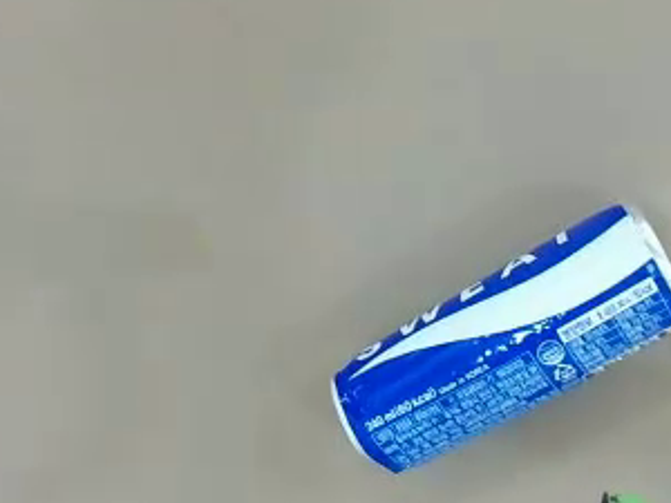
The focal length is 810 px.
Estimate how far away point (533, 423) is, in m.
0.31
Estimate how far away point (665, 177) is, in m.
0.28
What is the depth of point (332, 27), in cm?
31.5
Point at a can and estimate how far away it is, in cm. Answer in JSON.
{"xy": [584, 298], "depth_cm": 25.6}
